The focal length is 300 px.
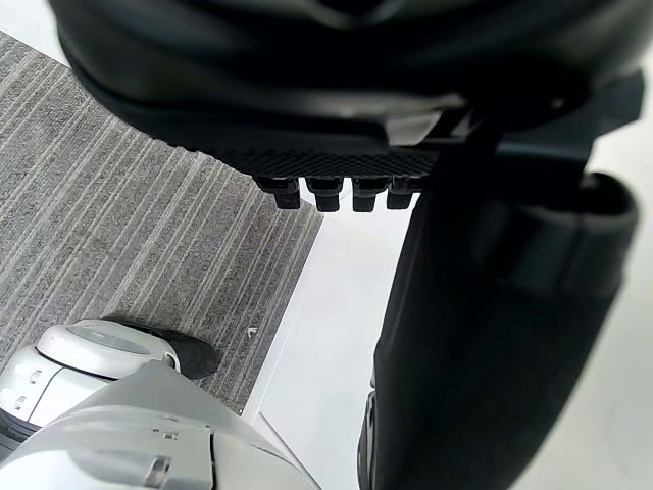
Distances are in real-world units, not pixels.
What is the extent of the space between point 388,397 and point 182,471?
89 mm

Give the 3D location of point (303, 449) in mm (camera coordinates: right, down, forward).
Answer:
(-36, 193, 312)

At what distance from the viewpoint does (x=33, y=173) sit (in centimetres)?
50.8

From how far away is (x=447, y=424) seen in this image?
2.18 inches

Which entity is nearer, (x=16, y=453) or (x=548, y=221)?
(x=548, y=221)

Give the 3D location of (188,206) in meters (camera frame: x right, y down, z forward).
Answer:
(-0.295, -0.105, 0.602)

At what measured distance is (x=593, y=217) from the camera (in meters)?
0.054

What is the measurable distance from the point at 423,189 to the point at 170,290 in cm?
60.3

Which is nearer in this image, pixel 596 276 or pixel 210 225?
pixel 596 276

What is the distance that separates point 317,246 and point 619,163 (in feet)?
1.742

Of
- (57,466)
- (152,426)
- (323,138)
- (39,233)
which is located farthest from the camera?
(39,233)

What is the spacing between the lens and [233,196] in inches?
25.35

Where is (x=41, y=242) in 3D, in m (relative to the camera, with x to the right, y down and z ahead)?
(-0.486, -0.029, 0.498)

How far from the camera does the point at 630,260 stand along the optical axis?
0.426 ft

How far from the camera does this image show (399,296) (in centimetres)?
6.2

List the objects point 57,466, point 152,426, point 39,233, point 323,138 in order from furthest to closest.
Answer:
point 39,233 → point 152,426 → point 57,466 → point 323,138

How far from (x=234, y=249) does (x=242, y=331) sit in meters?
0.165

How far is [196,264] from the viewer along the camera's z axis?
591 mm

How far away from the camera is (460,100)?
0.045 meters

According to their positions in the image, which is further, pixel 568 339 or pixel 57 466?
pixel 57 466

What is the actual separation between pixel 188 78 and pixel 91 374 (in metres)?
0.336

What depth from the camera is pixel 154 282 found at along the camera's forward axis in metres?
0.556
